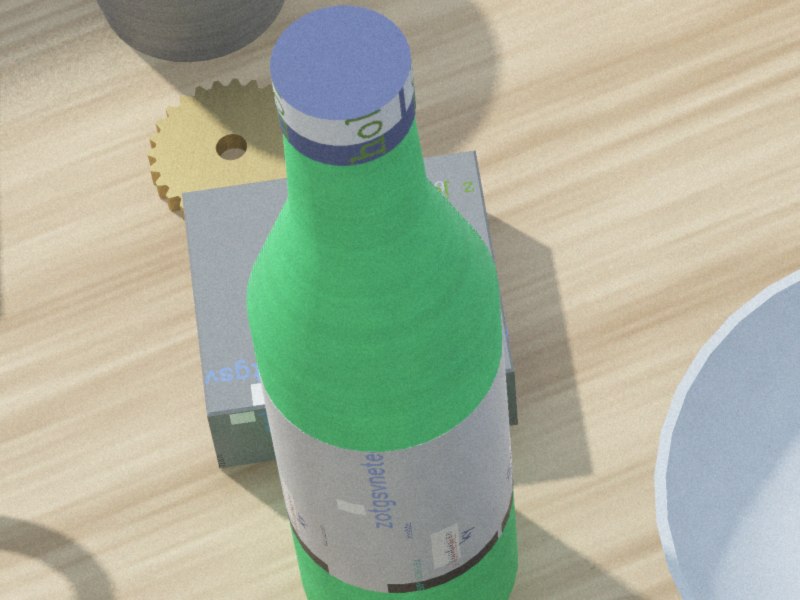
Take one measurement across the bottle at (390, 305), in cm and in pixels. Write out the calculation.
True size: about 5.9 cm
Opposite edges: (248, 317), (499, 296)
Apparent size = sqrt((499 - 248)^2 + (317 - 296)^2) = 252 px
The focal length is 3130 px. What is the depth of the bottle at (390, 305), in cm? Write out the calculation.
Depth = focal length * true size / apparent size = 3130 * 5.9 / 252 = 73.3 cm
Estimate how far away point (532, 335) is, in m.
0.893
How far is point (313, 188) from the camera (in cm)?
68.0
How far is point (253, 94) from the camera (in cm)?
93.4
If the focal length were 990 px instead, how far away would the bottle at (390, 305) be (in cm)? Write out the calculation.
Depth = focal length * true size / apparent size = 990 * 5.9 / 252 = 23.2 cm
